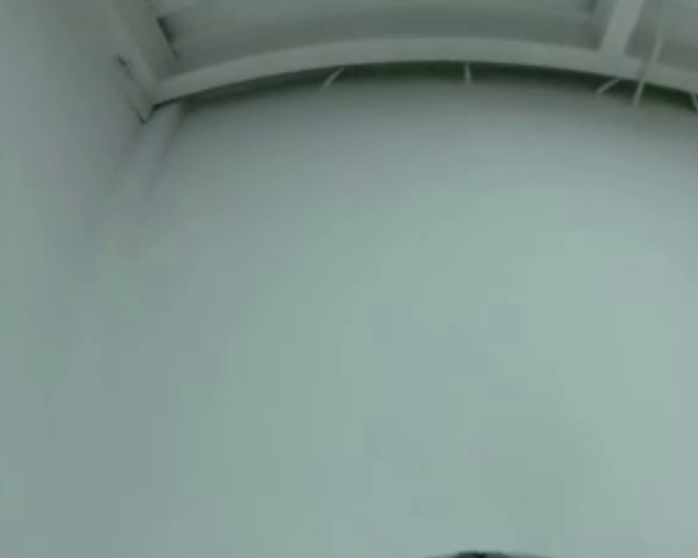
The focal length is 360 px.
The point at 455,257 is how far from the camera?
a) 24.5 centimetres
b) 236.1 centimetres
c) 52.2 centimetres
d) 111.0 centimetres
d
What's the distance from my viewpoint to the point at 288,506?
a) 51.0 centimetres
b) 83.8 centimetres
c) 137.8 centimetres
b
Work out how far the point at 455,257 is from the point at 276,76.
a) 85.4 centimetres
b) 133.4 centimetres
b
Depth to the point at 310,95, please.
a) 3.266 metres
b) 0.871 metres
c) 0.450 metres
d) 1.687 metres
d
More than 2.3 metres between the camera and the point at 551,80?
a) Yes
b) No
b
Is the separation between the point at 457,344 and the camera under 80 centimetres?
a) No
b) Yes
a
